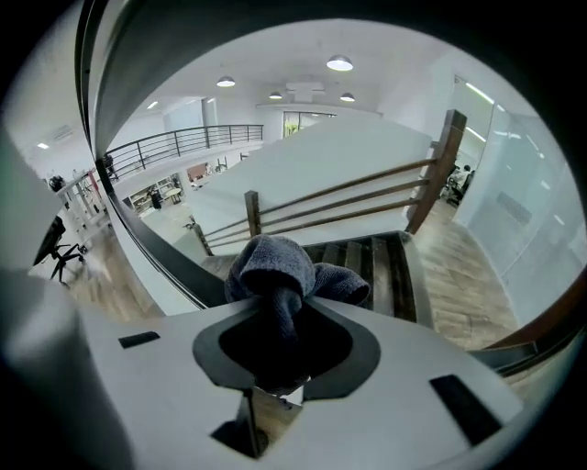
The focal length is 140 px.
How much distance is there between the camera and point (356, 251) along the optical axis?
139.4 cm

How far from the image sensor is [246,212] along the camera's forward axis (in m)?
2.161

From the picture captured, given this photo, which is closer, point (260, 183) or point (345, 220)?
point (345, 220)

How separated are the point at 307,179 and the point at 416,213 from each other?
3.868 ft

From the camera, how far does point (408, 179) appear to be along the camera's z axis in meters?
1.020

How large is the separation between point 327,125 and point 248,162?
1082mm

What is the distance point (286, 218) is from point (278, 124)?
6.737m

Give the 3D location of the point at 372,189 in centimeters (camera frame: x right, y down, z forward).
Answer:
(78.7, -41.7, 122.3)

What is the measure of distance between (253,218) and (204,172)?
6.856 meters

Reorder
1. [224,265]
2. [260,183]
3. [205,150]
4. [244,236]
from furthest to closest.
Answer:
[205,150] > [224,265] > [244,236] > [260,183]

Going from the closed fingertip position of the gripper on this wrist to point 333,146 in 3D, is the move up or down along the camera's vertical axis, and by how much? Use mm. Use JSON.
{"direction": "up", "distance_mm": 878}

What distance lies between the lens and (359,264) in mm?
1259

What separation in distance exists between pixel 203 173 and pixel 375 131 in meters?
8.133

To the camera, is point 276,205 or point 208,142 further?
point 208,142

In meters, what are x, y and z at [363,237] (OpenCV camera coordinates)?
(0.799, 0.060, 1.462)

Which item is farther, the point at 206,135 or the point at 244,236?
the point at 206,135

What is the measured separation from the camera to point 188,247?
13.549ft

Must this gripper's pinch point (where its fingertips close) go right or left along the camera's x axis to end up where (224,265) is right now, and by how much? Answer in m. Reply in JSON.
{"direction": "left", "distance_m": 1.573}

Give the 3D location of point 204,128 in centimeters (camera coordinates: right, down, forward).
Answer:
(-334.8, -389.7, 400.2)

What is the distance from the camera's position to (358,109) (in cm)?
404.6

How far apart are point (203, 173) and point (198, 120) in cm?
284.3

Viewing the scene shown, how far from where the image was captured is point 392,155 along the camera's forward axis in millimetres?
997

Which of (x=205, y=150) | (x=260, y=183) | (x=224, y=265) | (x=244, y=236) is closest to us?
(x=260, y=183)

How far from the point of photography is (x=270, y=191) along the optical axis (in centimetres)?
177.6

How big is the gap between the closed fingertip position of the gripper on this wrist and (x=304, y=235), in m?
1.767

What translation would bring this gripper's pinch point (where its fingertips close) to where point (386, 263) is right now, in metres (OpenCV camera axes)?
(0.847, 0.233, 0.983)

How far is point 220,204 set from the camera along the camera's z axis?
2336 millimetres
